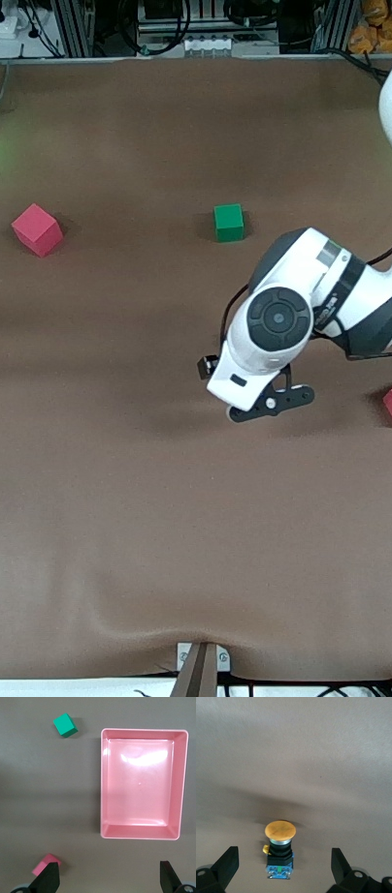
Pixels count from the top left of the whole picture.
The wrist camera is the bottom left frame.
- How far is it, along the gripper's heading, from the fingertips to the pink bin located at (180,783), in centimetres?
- 36.4 centimetres
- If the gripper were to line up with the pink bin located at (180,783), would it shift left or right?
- Right
